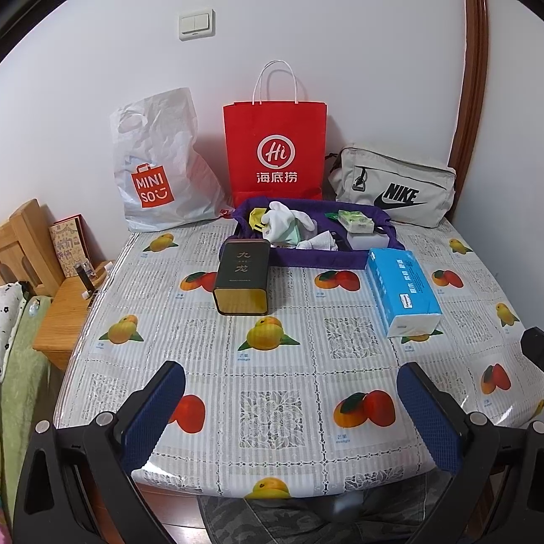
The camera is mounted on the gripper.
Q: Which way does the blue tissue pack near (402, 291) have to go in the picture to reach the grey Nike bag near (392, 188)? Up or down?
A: up
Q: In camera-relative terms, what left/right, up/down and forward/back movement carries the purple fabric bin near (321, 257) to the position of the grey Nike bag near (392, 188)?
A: right 7.8 inches / up 7.6 inches / forward 4.1 inches
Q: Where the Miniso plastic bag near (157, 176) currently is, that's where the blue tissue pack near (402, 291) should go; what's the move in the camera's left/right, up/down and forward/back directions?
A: left 17.5 inches / up 9.3 inches / forward 2.9 inches
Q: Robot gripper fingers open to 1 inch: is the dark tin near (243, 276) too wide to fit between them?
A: yes
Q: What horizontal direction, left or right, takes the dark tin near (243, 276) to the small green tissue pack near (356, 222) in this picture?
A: right
